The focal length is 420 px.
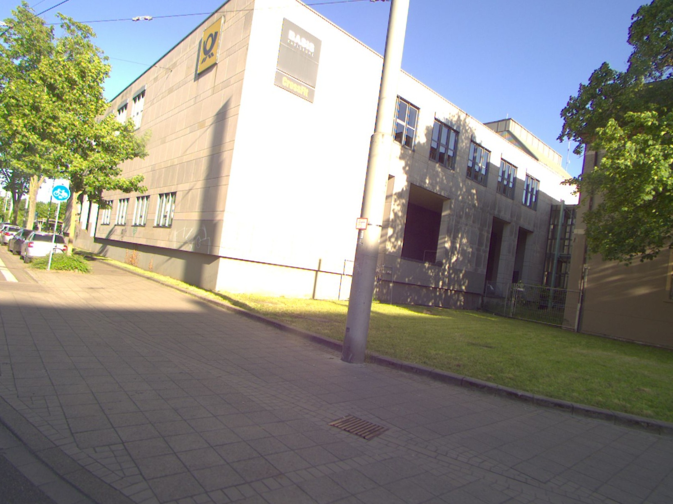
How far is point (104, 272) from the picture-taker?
18.4 meters

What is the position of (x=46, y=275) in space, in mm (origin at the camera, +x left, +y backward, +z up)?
(10096, -14282, -800)

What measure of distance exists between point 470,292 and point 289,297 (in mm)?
14220

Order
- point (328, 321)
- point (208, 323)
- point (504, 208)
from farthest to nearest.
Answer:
point (504, 208)
point (328, 321)
point (208, 323)

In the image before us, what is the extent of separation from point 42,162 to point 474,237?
2316 cm

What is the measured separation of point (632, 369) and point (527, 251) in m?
24.5

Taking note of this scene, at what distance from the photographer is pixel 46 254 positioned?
1713 centimetres

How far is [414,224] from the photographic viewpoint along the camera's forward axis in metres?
29.7

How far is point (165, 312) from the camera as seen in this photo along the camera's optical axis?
1013cm

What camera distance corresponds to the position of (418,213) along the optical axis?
30.0 meters

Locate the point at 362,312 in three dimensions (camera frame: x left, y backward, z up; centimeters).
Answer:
(-46, -720, -102)

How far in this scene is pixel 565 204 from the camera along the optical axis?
36547 mm

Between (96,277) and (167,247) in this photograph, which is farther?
(167,247)

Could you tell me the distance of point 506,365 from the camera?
8.39m

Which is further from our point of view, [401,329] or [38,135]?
[38,135]

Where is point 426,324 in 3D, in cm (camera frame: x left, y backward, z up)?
(-300, -1379, -233)

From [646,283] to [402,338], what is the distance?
15360 millimetres

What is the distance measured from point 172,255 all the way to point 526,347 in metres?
15.3

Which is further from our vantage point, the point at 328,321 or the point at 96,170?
the point at 96,170

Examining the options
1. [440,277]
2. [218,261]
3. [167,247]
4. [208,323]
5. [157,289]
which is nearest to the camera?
[208,323]

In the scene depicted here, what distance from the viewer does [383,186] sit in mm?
7328

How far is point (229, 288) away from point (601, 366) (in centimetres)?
1207

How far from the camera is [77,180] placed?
1659 centimetres
